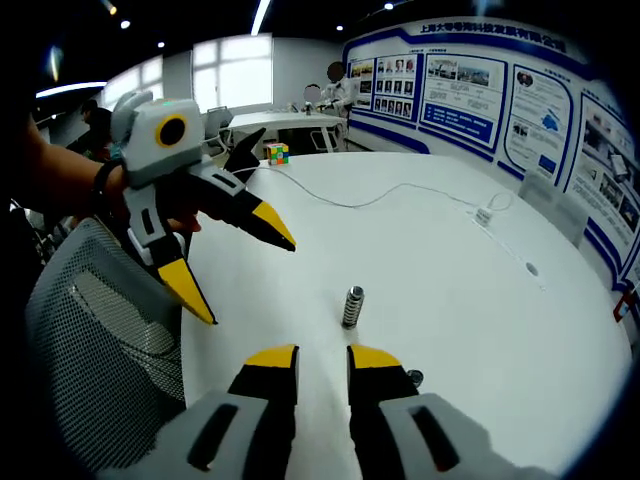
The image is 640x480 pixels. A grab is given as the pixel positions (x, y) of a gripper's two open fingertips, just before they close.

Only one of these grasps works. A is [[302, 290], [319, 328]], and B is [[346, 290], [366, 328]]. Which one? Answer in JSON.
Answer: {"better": "B", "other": "misses"}

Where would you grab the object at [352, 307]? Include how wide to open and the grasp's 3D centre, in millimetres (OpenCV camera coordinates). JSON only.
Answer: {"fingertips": [[345, 297], [360, 323]], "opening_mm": 33, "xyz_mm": [28, 61, 194]}

